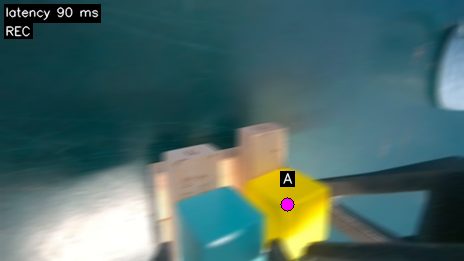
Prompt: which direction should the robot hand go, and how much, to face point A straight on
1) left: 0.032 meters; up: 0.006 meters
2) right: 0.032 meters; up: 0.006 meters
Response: 2

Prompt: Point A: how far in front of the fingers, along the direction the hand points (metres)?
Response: 0.017 meters

